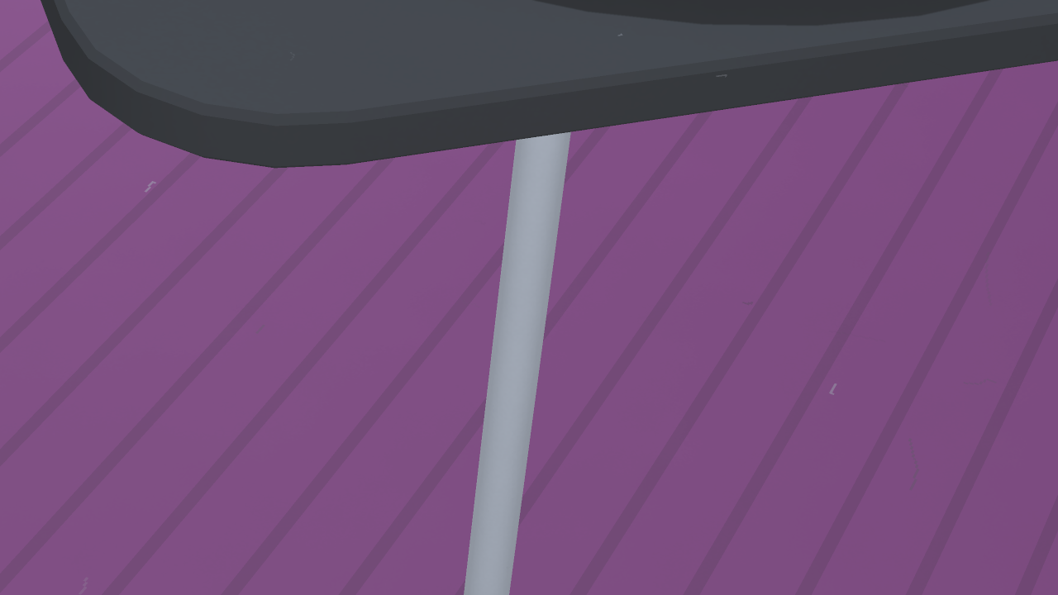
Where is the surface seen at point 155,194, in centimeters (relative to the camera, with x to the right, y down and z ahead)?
(-11.6, -3.2, 73.4)

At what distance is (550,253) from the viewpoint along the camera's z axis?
432mm

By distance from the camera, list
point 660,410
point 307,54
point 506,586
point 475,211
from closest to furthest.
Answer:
point 307,54 < point 506,586 < point 660,410 < point 475,211

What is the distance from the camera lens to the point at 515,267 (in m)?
0.43

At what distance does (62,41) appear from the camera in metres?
0.29

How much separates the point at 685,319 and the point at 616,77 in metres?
0.43

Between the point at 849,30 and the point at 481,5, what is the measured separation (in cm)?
4.7

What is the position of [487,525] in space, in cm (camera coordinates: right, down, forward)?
(-0.8, 4.6, 47.7)

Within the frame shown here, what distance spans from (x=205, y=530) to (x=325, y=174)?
160mm

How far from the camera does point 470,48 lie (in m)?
0.29

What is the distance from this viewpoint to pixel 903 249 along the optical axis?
0.75 m

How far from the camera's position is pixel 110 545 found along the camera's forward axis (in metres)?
0.62

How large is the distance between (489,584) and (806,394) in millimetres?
225

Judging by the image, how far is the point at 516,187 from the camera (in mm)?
423

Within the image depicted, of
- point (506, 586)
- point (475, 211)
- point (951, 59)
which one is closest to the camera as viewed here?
point (951, 59)

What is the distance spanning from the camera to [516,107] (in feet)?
0.94

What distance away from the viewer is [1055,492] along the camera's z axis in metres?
0.67

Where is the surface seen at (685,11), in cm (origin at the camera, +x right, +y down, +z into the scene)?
(2.0, -3.7, 30.2)

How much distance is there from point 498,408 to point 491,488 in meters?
0.02

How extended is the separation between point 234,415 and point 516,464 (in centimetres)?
21.2

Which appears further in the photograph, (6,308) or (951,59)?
(6,308)

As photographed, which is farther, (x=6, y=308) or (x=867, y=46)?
(x=6, y=308)
